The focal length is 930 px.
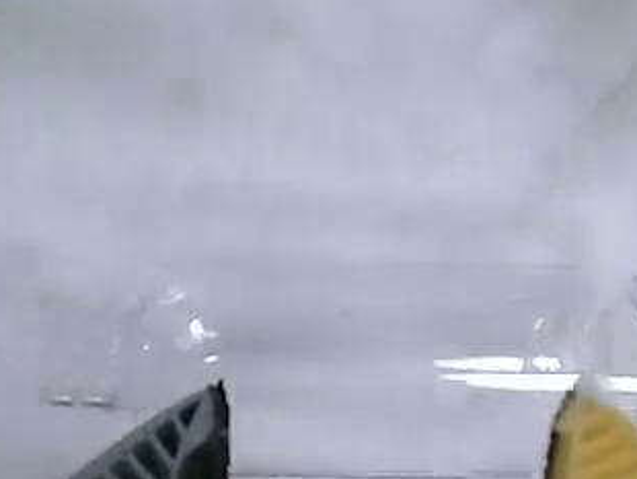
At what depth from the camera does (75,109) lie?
0.157 meters

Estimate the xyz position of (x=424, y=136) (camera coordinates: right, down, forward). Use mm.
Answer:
(19, -18, 166)

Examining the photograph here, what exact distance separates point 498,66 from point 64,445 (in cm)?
12.8

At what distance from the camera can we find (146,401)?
0.667 feet

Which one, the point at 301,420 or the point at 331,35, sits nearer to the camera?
the point at 331,35

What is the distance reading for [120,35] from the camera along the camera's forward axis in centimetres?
14.9

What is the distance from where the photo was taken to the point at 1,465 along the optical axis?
0.213 meters

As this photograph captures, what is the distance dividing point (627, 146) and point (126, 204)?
9.2 centimetres

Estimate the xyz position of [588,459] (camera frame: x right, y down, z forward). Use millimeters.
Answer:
(33, 27, 114)

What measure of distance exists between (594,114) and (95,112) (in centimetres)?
8.7

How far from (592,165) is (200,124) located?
0.073 m

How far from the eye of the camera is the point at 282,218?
0.175 meters

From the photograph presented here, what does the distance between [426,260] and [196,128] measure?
0.177 ft

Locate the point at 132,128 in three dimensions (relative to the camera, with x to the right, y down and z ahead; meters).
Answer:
(-0.032, -0.019, 0.160)

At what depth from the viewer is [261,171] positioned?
16.8cm

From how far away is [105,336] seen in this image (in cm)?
19.0

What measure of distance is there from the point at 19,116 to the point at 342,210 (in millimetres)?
60

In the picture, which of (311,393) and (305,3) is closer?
(305,3)

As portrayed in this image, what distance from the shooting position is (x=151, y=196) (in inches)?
6.66

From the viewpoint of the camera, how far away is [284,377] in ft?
0.663

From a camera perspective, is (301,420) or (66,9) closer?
(66,9)
